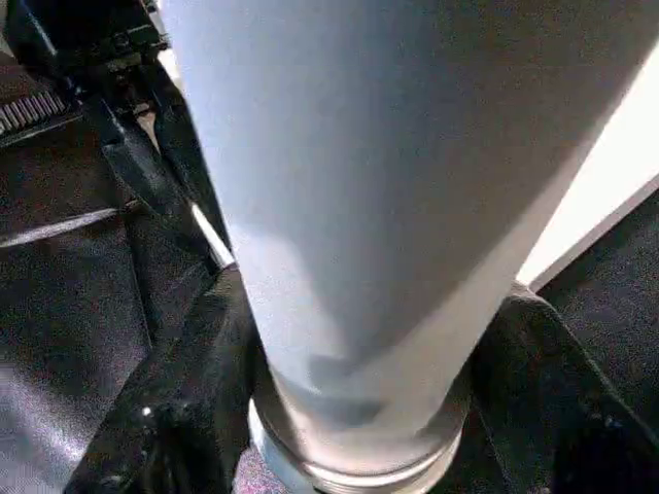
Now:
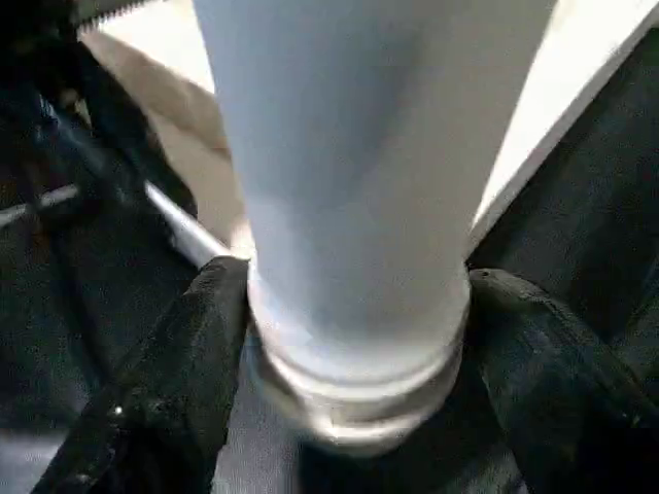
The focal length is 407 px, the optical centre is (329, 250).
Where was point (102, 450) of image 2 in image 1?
on the gripper
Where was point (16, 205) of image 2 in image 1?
[91, 211]
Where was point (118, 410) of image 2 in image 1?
on the gripper
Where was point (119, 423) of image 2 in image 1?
on the gripper
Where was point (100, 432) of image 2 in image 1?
on the gripper
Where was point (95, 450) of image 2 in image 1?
on the gripper
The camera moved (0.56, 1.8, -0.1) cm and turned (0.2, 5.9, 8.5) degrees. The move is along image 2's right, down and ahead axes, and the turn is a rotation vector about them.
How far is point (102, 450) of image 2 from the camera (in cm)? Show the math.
In image 1: it moves with the camera, so can't triangulate
Estimated depth ≈ 5.1 cm
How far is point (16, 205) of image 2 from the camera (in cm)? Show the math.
In image 1: (91, 211)
Lens distortion: small
With the camera's turn undone = (91, 211) rotated by (-0.2, -5.9, -8.5) degrees = (28, 251)
Parallax in y = 251 − 205 = 46 px
Pixels from centre = 251 − 250 = 1 px
Depth = (focal length × move down − pixels from centre × move ahead) ÷ parallax = (407 × 1.8 − 1 × (-0.1)) ÷ 46 = (732.6 − (-0.1)) ÷ 46 = 732.7 ÷ 46 = 15.9 cm
